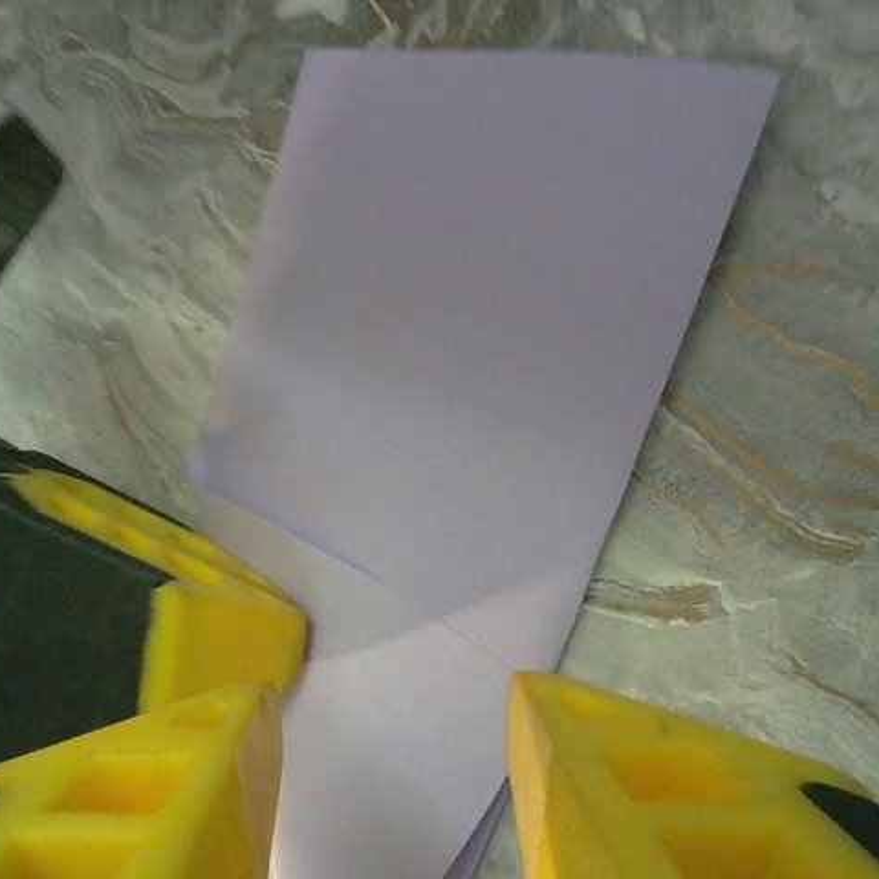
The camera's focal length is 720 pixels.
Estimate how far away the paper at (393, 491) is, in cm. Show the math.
True size ≈ 16.2 cm
Endpoints: (278, 822), (547, 53)
Size in the image = √((547 − 278)² + (822 − 53)²) = 815 px
Depth = focal length × true size ÷ size in the image = 720 × 16.2 ÷ 815 = 14.3 cm
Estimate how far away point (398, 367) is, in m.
0.143
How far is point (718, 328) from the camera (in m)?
0.112
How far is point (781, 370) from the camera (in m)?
0.107
